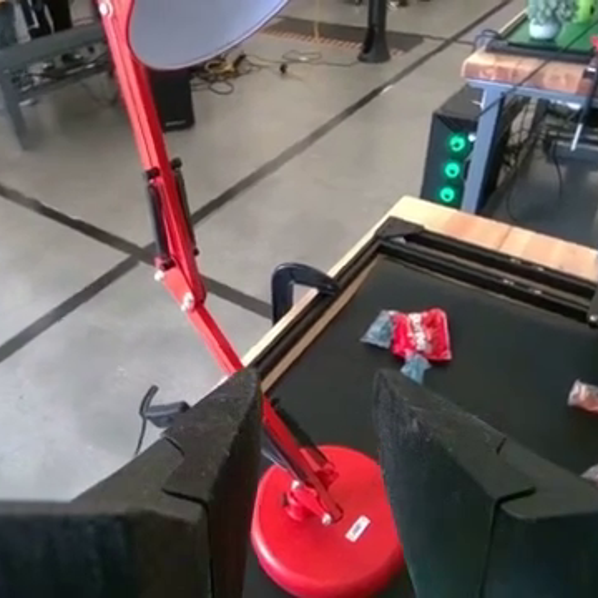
<question>Give the computer tower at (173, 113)'s coordinates in the camera frame, in cm, with axes x right, y down, z forward.</question>
<answer>(-63.8, -120.2, 340.6)</answer>
<question>Estimate the offset from the camera to the red wrapper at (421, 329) in cm, expressed along x right, y down, z forward.</question>
<answer>(18.8, 3.4, 68.8)</answer>
<question>Roughly where is the red lamp relative to the camera, in cm? Use x right, y down, z forward for the axes and give x, y, z.</question>
<answer>(4.5, 20.5, 48.2)</answer>
